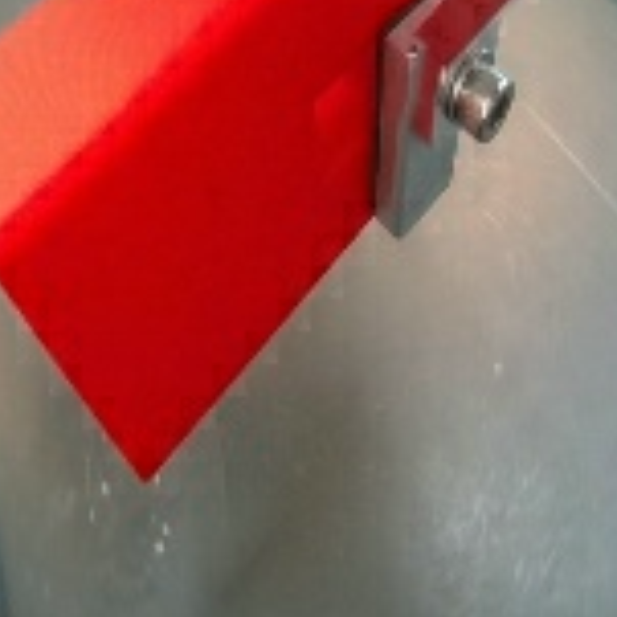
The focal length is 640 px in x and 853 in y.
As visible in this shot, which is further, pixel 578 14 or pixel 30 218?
pixel 578 14

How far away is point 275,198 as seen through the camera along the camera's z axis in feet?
0.375

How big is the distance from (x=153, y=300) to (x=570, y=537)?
0.156 metres

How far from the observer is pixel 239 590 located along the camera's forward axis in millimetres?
202

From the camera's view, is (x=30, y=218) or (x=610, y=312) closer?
(x=30, y=218)

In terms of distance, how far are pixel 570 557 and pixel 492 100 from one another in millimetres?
130

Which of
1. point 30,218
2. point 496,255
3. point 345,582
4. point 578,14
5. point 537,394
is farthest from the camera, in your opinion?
point 578,14

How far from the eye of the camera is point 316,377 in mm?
230

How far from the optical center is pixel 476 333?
0.764 feet

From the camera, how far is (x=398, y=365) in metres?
0.230

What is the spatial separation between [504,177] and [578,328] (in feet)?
0.192

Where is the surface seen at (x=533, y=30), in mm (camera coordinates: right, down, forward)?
(108, -100, 297)

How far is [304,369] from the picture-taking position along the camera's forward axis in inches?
9.12

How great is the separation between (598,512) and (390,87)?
14.0 centimetres

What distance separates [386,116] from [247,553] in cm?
12.5

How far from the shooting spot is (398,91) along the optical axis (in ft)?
0.390

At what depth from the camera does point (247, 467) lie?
218mm

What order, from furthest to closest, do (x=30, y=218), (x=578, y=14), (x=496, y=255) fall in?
(x=578, y=14), (x=496, y=255), (x=30, y=218)

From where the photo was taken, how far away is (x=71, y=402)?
0.763 feet

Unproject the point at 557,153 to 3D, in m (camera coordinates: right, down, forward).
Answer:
(0.106, -0.050, 0.265)

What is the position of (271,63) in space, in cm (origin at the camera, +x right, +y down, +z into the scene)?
(-0.6, -2.9, 9.9)

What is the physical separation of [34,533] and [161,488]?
0.042 metres

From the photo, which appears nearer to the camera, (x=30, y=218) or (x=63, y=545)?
(x=30, y=218)
